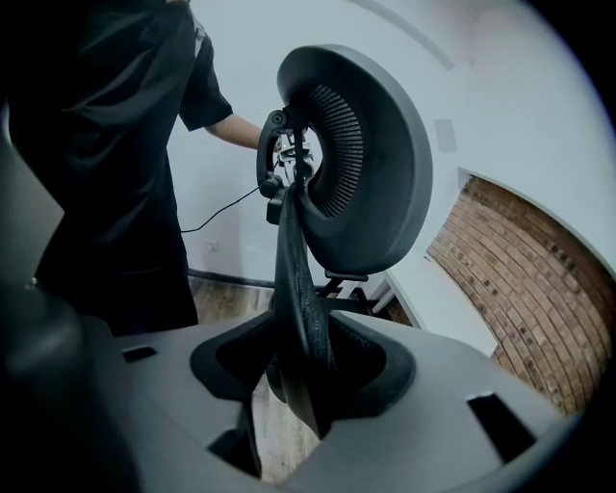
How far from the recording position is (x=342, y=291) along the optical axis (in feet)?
3.365

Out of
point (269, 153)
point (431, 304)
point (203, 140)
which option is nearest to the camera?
point (269, 153)

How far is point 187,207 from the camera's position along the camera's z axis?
0.755m

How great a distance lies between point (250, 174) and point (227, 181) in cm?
13.9

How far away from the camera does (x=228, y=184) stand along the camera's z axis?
2.385ft

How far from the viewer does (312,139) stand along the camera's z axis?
2.189 ft

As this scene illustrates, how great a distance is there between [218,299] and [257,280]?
0.346 m

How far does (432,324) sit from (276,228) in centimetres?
92.5

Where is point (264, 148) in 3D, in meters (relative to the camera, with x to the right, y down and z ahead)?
(-0.086, -0.192, 0.268)

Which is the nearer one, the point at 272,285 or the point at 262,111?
the point at 262,111

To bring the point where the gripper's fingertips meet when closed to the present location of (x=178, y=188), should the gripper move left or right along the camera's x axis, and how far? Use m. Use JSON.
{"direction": "left", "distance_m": 0.756}

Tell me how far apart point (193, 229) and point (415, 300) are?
1.296 meters

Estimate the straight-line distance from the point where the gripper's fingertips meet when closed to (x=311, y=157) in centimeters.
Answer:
41.8

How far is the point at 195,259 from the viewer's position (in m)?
0.982

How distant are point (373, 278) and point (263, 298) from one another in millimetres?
998

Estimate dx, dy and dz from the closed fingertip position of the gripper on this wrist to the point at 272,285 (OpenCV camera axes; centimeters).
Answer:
(-27.9, 33.2, 111.6)

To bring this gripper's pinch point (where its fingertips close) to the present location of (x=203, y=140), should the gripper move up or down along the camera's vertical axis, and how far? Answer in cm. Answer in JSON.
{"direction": "up", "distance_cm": 58.1}

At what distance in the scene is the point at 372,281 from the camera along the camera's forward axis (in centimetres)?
127.7

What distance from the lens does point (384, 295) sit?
124.2cm

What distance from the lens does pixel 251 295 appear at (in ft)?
3.707

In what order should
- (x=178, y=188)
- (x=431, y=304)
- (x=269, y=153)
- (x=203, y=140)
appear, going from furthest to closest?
(x=178, y=188)
(x=203, y=140)
(x=431, y=304)
(x=269, y=153)

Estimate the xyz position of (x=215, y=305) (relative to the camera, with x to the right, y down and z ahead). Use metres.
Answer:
(-0.690, 0.492, 0.956)

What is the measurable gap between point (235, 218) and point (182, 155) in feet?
1.588

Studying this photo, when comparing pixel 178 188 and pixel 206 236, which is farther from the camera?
pixel 206 236

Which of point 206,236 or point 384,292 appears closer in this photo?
point 206,236

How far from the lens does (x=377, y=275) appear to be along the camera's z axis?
1.214 metres

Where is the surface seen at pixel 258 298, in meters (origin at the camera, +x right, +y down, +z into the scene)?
(-0.390, 0.476, 1.124)
